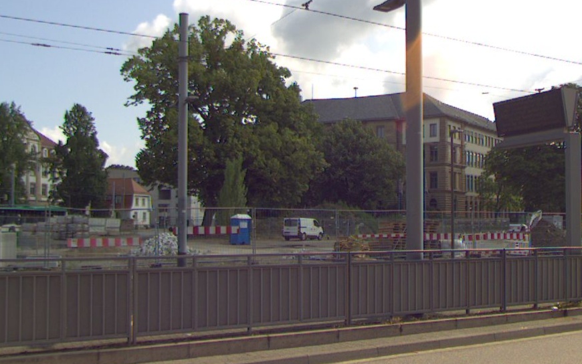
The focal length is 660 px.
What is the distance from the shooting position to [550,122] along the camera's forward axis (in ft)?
42.1

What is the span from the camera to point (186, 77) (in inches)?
2708

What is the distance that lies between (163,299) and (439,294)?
411 cm

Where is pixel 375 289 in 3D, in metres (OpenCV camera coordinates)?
(1.16, 1.41, 8.94)

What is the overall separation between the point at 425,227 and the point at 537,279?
17227 millimetres

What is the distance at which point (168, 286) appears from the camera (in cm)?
758

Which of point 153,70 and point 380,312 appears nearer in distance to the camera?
point 380,312

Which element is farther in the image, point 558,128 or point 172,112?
point 172,112

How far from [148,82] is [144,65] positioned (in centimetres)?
428

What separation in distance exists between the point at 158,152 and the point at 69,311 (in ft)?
192

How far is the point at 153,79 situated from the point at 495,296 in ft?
177

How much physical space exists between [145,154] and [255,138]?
11870 mm

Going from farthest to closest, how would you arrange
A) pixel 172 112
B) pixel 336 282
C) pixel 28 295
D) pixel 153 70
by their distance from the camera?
1. pixel 172 112
2. pixel 153 70
3. pixel 336 282
4. pixel 28 295

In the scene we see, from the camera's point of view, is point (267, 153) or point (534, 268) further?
point (267, 153)

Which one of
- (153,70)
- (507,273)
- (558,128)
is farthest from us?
(153,70)

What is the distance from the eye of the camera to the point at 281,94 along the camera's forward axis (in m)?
65.1

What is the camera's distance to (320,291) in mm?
8595

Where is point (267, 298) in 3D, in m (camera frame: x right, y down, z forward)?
(-0.29, 1.38, 8.17)

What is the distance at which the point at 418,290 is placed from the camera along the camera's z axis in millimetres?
9264

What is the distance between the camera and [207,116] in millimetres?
59753

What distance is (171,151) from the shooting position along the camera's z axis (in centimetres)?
6336

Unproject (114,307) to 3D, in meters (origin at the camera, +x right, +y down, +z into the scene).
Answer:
(-1.94, 1.32, 7.30)

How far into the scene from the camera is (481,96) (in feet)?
33.5
